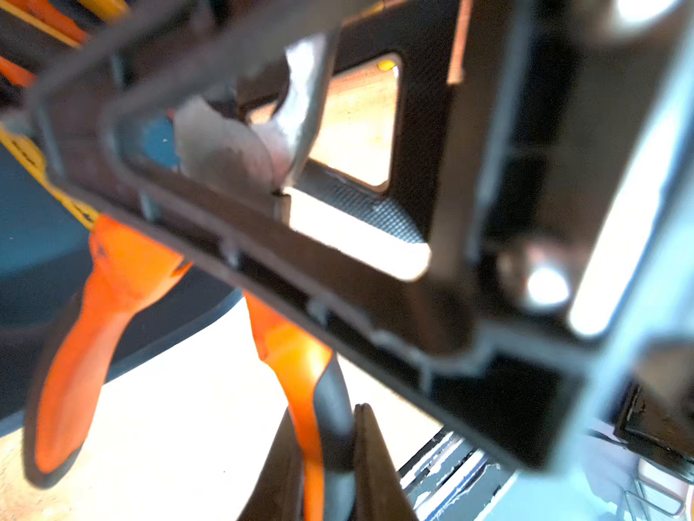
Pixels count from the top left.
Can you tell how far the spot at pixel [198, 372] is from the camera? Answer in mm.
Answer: 179 mm.
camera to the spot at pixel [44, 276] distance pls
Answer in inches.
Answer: 5.3 in.
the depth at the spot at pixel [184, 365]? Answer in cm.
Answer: 17.5 cm.
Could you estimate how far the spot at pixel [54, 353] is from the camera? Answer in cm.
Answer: 7.4 cm.
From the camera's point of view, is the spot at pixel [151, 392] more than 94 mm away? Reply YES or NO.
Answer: YES.
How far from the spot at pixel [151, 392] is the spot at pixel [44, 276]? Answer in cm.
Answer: 8.2 cm.
